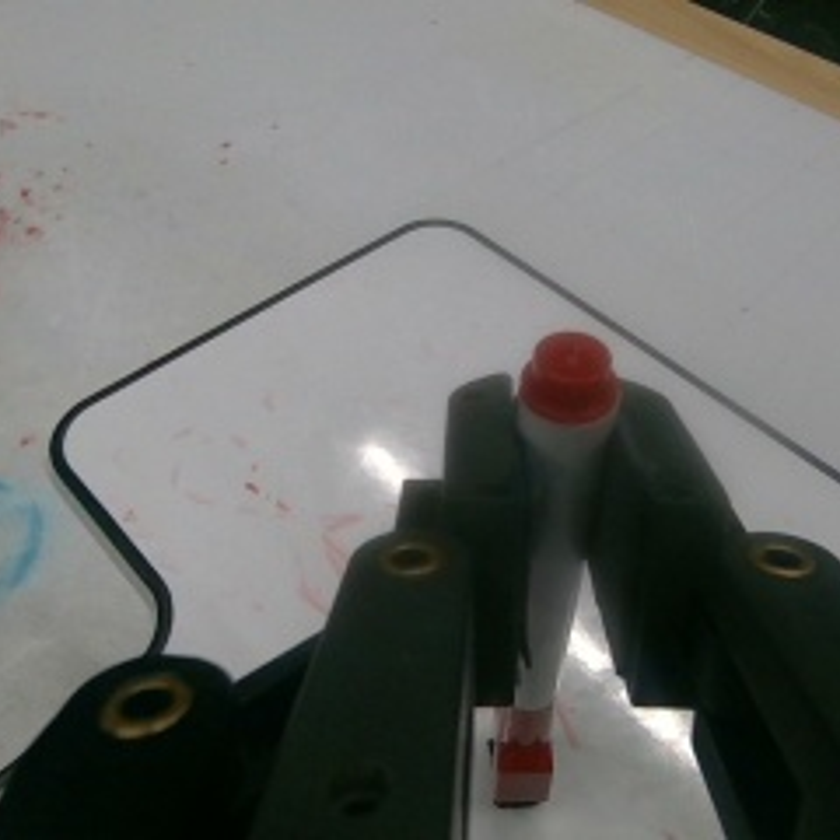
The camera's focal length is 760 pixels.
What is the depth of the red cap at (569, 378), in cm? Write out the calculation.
Physical span ≈ 1.1 cm
Edges: (523, 378), (617, 378)
Span in pixels = 617 − 523 = 94 px
Depth = focal length × physical span ÷ span in pixels = 760 × 1.1 ÷ 94 = 8.9 cm
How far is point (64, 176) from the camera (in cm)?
29.2
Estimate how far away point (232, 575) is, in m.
0.191
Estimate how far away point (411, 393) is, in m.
0.233
